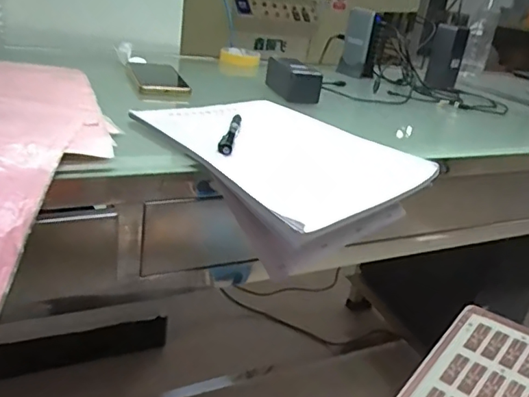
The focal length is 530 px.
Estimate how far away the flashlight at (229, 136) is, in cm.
60.8
